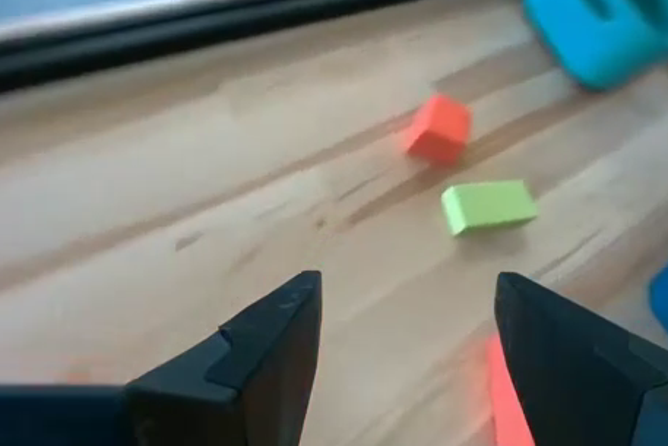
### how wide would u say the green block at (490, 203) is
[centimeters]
3.0 centimeters

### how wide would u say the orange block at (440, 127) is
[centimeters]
3.9 centimeters

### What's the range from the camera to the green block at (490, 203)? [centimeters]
30.8 centimeters

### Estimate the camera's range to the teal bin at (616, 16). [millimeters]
356 millimeters

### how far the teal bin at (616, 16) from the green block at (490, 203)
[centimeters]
18.5 centimeters

